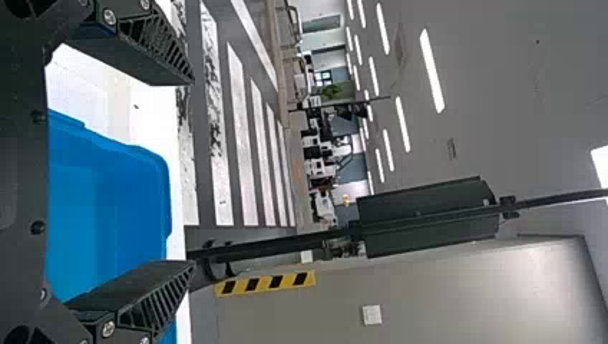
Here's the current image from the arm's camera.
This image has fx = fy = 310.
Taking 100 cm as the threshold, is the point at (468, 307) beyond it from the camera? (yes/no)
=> yes
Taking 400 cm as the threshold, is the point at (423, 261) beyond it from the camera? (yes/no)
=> no
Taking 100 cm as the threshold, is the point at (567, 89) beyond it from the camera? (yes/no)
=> yes
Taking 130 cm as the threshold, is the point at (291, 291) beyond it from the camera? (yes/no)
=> yes
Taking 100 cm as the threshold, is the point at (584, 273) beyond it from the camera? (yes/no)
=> yes
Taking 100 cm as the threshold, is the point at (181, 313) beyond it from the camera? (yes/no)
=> no
